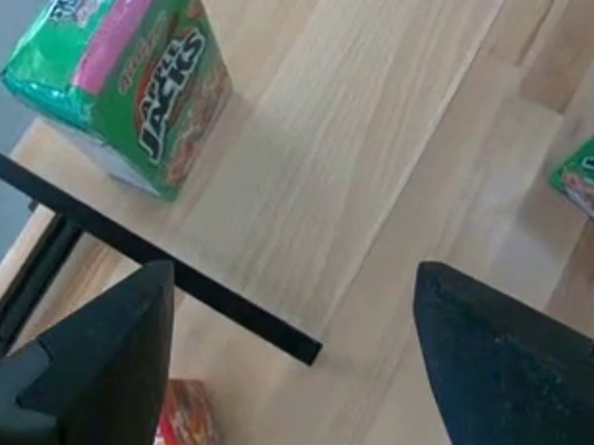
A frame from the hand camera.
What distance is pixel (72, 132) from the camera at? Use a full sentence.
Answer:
Looking through the camera, pixel (72, 132) is about 23.6 centimetres away.
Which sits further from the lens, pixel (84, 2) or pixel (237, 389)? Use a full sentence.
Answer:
Out of pixel (237, 389) and pixel (84, 2), the one further from the camera is pixel (237, 389).
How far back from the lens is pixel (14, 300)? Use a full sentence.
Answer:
Pixel (14, 300) appears at a camera distance of 45.4 centimetres.
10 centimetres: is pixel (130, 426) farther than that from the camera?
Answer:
no
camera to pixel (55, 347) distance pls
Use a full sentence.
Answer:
Seen from the camera, pixel (55, 347) lies at a depth of 7.1 centimetres.
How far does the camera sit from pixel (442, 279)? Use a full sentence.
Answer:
The distance from the camera to pixel (442, 279) is 10.1 centimetres.
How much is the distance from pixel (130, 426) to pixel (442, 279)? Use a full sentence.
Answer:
Pixel (130, 426) and pixel (442, 279) are 5.1 centimetres apart.
